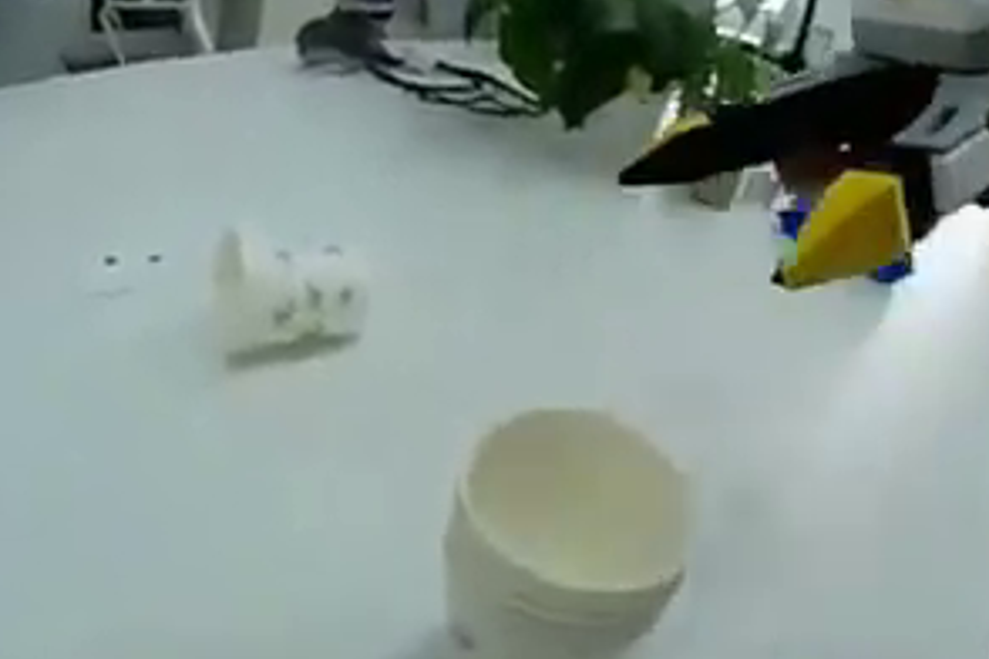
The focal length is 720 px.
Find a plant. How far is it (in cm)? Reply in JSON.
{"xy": [603, 21], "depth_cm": 68.0}
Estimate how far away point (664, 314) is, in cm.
56.2
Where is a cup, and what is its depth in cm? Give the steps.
Position in the image: (563, 543)
Edge pixels: (445, 569), (681, 569)
Apparent size = 681 - 445 = 236 px
Physical size ≈ 7.1 cm
Distance from the camera = focal length * physical size / apparent size = 720 * 7.1 / 236 = 21.7 cm
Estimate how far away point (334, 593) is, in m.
0.289
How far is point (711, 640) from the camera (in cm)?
30.8
